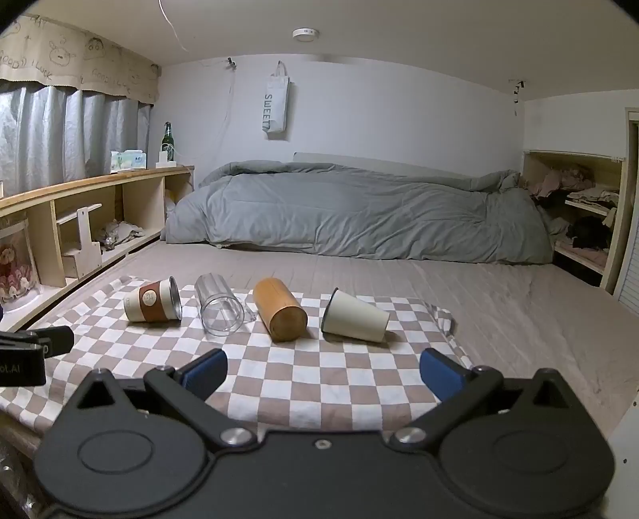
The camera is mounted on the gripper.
Comparing the wooden cup at [279, 309] and pixel [431, 264], the smaller distance from the camera belongs to the wooden cup at [279, 309].
Between pixel [463, 41] and the plain cream cup at [355, 315], the one more in the foreground is the plain cream cup at [355, 315].
From the lens, pixel [317, 241] is about 1198 millimeters away.
The depth of pixel [177, 44] is 978 millimeters.
